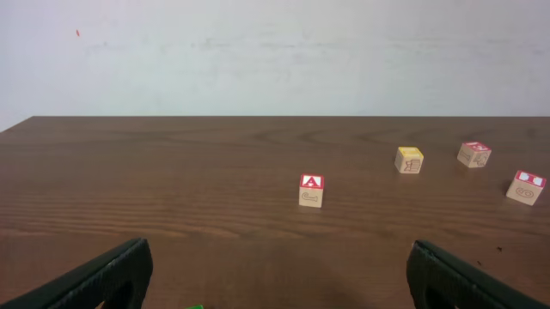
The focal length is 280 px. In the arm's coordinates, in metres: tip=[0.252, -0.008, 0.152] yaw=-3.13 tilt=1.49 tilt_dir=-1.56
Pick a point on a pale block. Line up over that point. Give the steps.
Pale block: pixel (526, 188)
Spot straight below the gripper: below the picture
Offset right in the picture ≈ 0.324 m
Offset up in the picture ≈ 0.220 m
Picture right, in the arm's axes = (cos(yaw), sin(yaw)) = (cos(-3.13), sin(-3.13)) = (-1.000, -0.012)
Picture up, in the arm's axes = (-sin(yaw), cos(yaw)) = (0.012, -1.000)
Move = offset right × picture right + offset up × picture up = 0.324 × (-1.000, -0.012) + 0.220 × (0.012, -1.000) = (-0.321, -0.224) m
Goal = tip + move = (0.252, -0.008) + (-0.321, -0.224) = (-0.069, -0.232) m
Length of the move = √((-0.321)² + (-0.224)²) = 0.391 m
Lined up before the move (within 0.02 m)? 0.391 ≥ 0.02, so no
